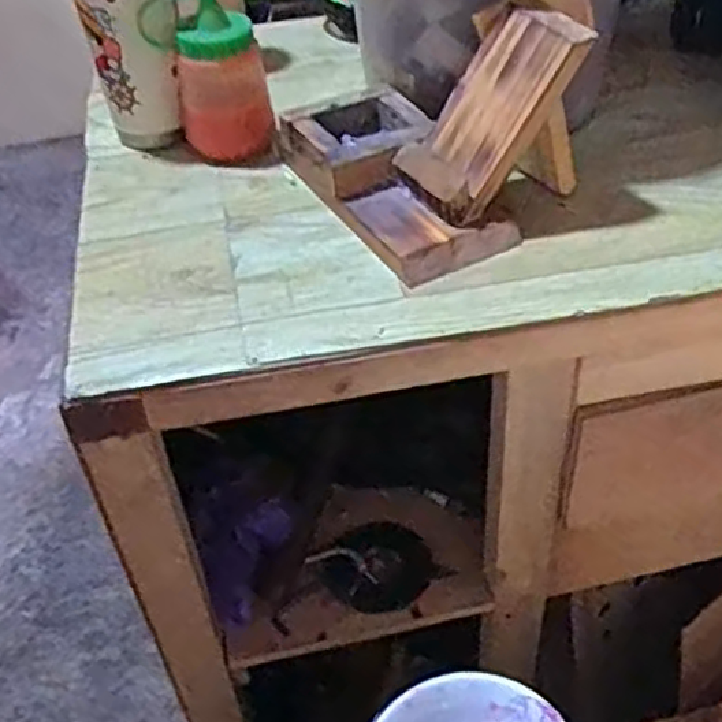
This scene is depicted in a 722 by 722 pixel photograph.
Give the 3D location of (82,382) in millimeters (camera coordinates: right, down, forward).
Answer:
(-170, 13, 563)

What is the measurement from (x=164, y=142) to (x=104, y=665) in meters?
1.130

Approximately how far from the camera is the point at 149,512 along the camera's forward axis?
2.082ft

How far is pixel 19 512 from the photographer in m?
1.835

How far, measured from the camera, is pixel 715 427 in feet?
2.236

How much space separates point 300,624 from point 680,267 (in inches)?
18.02

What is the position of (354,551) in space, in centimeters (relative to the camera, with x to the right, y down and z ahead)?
(-0.5, 17.4, 81.6)

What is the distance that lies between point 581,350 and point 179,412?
27.1 cm

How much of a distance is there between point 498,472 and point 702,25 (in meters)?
0.476

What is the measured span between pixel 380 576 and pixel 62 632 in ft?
3.405

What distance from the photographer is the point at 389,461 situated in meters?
0.872

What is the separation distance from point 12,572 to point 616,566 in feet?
4.255

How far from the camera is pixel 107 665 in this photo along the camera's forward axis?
5.209 ft

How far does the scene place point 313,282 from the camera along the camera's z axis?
63.0 cm

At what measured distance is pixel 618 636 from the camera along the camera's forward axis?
3.189ft

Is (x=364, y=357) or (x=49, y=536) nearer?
(x=364, y=357)

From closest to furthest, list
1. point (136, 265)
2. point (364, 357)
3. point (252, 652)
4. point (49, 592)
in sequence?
1. point (364, 357)
2. point (136, 265)
3. point (252, 652)
4. point (49, 592)

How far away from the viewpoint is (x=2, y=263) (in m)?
2.732

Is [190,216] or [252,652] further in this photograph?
[252,652]

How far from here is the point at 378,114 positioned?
750 millimetres

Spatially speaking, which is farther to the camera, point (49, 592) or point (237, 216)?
point (49, 592)

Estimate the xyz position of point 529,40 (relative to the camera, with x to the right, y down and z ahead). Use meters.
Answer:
(0.118, -0.223, 0.616)

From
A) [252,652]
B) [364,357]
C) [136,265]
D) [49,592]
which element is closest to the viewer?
[364,357]
